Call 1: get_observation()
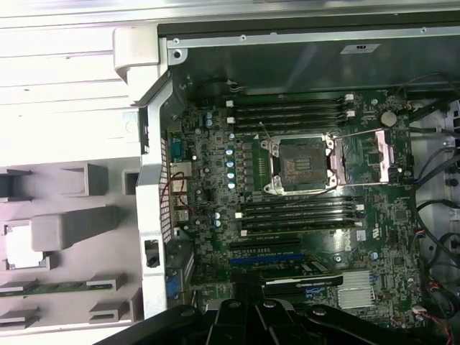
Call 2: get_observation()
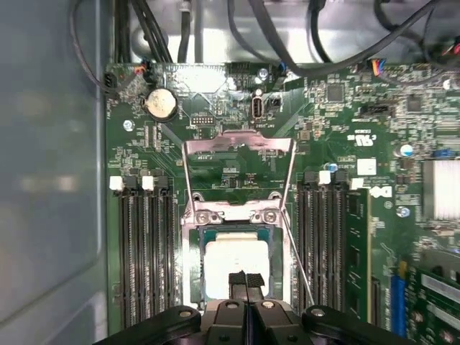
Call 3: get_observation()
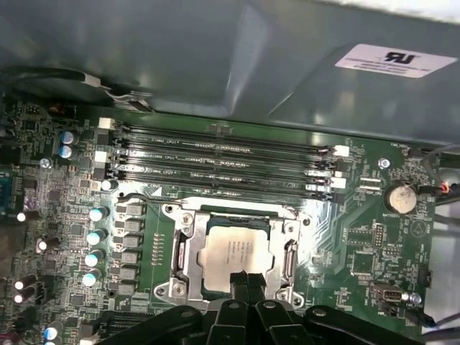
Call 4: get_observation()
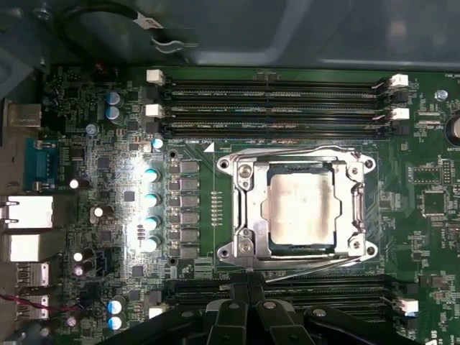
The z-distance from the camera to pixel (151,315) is 16 centimeters.
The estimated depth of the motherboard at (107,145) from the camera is 18 centimeters.
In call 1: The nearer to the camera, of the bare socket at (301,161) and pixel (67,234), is pixel (67,234).
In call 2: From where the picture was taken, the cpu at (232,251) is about 20 centimeters away.
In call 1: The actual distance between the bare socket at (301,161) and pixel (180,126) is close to 16 centimeters.
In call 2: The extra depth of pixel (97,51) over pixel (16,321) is 8 centimeters.
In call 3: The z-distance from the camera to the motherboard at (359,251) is 20 centimeters.
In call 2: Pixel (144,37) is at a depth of 21 centimeters.
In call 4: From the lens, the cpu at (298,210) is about 18 centimeters away.
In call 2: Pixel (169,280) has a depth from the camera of 20 centimeters.
